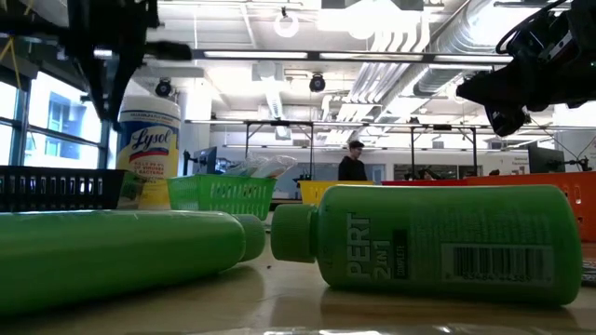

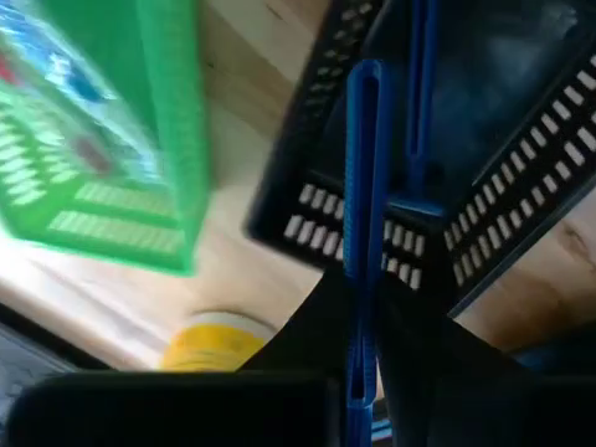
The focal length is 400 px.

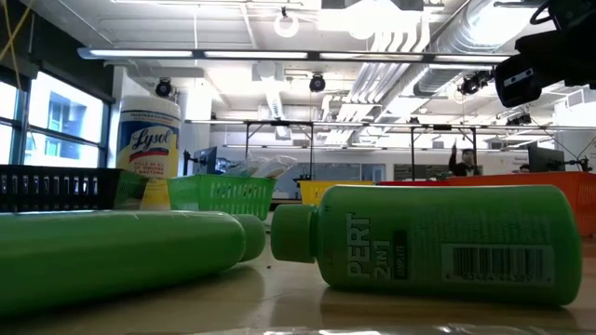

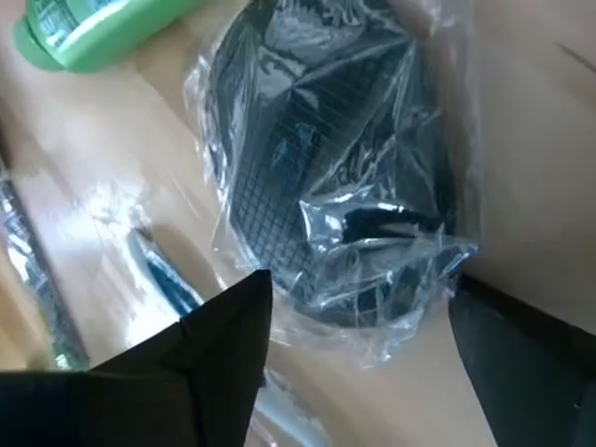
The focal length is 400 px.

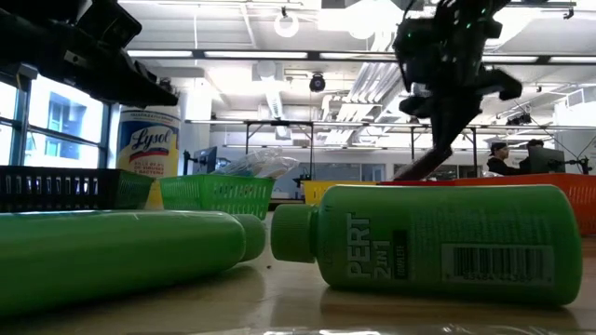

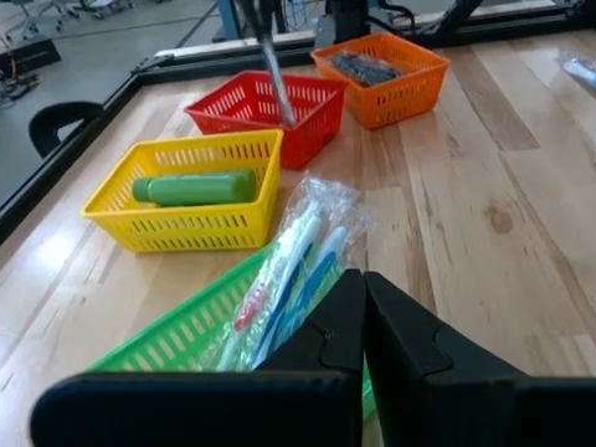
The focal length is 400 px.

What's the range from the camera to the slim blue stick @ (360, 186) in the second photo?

About 88 millimeters

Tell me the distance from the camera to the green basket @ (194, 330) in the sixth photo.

About 244 millimeters

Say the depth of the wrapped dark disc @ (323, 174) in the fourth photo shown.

About 108 millimeters

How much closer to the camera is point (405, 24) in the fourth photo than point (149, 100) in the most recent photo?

552 millimeters

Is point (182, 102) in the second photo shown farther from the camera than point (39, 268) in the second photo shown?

Nope

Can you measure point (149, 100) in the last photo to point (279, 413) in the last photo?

About 696 millimeters

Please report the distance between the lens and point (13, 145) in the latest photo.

About 2694 millimeters

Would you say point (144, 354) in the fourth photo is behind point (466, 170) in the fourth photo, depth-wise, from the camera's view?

Nope

